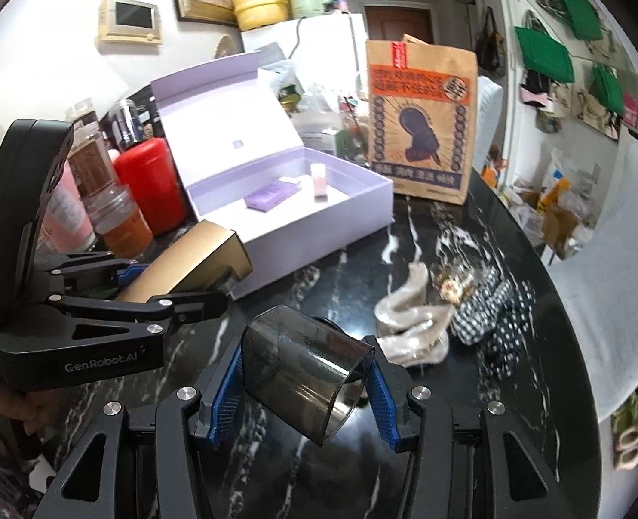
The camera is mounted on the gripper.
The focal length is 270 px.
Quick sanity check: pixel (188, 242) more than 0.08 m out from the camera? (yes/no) yes
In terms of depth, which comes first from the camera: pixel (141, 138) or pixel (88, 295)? Depth-wise, of pixel (141, 138) and pixel (88, 295), the nearer is pixel (88, 295).
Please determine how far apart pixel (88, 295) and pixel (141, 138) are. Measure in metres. The straight-line distance between pixel (88, 295) and pixel (141, 138) is 0.362 m.
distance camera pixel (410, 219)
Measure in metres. The distance from the camera to pixel (410, 219) is 0.339 m.
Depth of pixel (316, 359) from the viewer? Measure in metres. The z-distance from the camera to pixel (316, 359) is 0.088 m.
